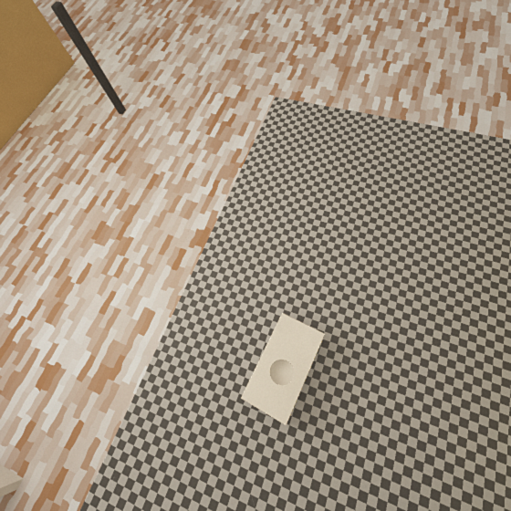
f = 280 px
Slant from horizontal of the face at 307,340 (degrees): 0°
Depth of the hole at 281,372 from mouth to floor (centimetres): 0.6 cm
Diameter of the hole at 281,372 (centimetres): 3.0 cm
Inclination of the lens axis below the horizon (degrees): 67°
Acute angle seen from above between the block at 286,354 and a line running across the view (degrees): 62°
